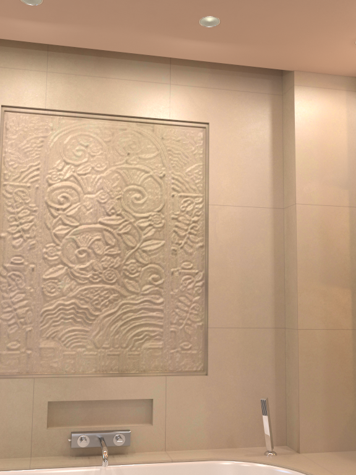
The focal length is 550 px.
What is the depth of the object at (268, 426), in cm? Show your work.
Edge pixels: (266, 398), (270, 455)
Real size ≈ 27.6 cm
Size in pixels = √((270 - 266)² + (455 - 398)²) = 57 px
Depth = focal length × real size / size in pixels = 550 × 27.6 / 57 = 266.3 cm
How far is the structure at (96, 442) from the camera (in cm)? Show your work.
Edge pixels: (70, 446), (129, 445)
Real size ≈ 27.0 cm
Size in pixels = √((129 - 70)² + (446 - 445)²) = 59 px
Depth = focal length × real size / size in pixels = 550 × 27.0 / 59 = 251.7 cm
